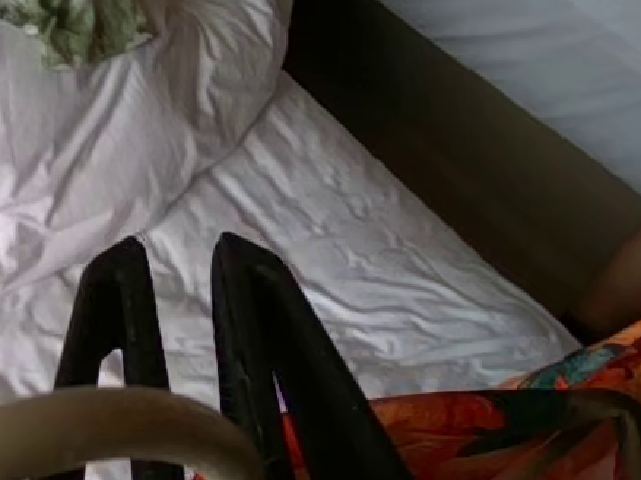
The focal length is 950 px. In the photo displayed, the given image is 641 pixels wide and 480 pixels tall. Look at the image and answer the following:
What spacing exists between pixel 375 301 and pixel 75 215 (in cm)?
36.0

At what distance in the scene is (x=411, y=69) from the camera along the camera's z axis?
7.135 feet

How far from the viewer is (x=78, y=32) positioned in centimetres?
102.1

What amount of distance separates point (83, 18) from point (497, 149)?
1.196m

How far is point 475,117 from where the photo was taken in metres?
2.077

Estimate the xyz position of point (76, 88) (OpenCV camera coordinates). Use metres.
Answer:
(-0.268, -0.167, 1.026)

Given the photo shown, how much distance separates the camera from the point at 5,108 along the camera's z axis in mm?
972

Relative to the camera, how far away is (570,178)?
1.921 meters

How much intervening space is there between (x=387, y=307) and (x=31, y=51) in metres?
0.490

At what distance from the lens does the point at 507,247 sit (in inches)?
84.38

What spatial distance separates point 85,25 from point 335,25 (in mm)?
1349

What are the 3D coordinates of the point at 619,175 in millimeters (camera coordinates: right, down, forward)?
(496, -105, 1811)

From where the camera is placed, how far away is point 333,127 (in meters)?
1.352

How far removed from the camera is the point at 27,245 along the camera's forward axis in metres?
1.047

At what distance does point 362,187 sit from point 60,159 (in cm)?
41.0

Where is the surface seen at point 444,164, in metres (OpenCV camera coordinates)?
(0.253, -0.161, 2.217)

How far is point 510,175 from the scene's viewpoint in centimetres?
206.2

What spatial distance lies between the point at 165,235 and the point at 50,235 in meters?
0.152
